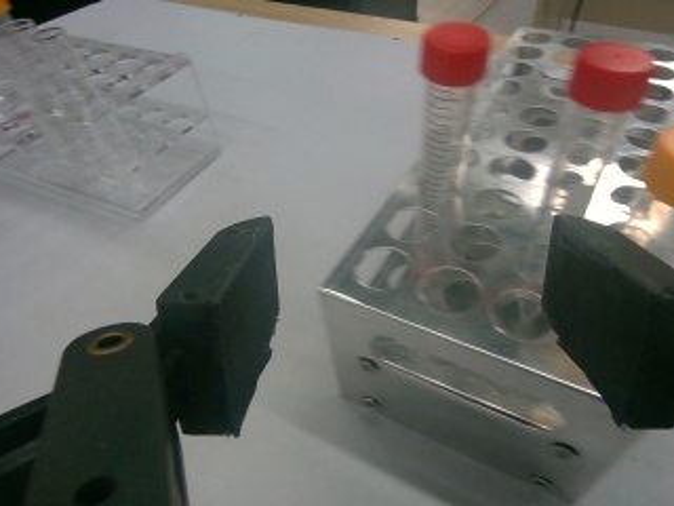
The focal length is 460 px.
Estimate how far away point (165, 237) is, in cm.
27.5
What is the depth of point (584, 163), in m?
0.139
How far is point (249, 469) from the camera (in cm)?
18.1
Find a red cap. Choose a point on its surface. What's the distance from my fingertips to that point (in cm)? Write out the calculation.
Where the fingertips would meet: at (414, 279), depth ≈ 11.2 cm
Red cap: at (456, 41), depth ≈ 13.2 cm
Forward = object depth - fingertip depth = 13.2 - 11.2 = 2.0 cm
Right of the fingertips ≈ 1.4 cm
Down from the fingertips ≈ -6.8 cm
Total distance = √(forward² + right² + down²) = √(2.0² + 1.4² + (-6.8)²) = 7.2 cm
